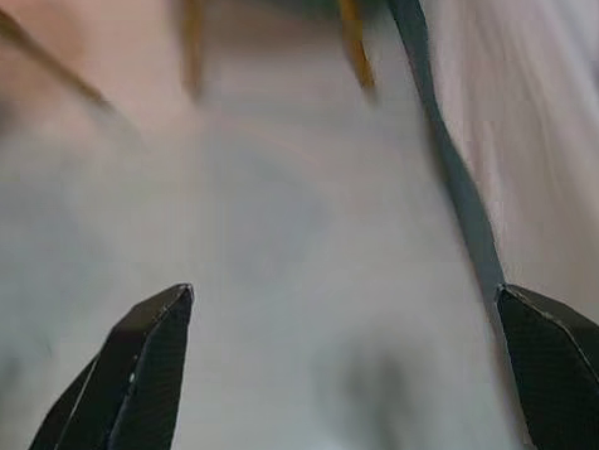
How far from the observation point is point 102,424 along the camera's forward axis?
0.069m

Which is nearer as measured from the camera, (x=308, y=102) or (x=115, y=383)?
(x=115, y=383)

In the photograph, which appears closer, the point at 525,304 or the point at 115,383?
the point at 115,383

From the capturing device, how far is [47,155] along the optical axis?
86.5 cm

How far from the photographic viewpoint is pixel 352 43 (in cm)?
94.7

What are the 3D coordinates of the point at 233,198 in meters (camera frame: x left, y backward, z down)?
(0.105, -0.815, -0.042)

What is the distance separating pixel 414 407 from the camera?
2.449 ft

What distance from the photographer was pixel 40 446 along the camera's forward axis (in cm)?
6.8

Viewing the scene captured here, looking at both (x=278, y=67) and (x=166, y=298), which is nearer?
(x=166, y=298)

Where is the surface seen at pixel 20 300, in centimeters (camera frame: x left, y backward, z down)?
(43.9, -80.2, 11.9)

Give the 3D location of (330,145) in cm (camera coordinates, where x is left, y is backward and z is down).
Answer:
(-5.1, -84.8, -13.1)

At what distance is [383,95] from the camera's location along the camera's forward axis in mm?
906

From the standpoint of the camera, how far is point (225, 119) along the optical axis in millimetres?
864

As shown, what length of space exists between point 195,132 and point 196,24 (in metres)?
0.261

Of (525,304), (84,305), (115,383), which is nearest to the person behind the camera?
(115,383)

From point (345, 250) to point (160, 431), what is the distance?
0.770 metres

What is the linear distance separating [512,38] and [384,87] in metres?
0.538

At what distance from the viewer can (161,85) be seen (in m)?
0.897

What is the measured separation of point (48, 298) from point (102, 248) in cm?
11.3

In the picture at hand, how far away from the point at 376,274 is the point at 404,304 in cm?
6.5

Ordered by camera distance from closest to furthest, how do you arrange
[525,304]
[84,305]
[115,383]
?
[115,383], [525,304], [84,305]

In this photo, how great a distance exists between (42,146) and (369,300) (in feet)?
1.993

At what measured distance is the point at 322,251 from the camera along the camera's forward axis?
0.850m
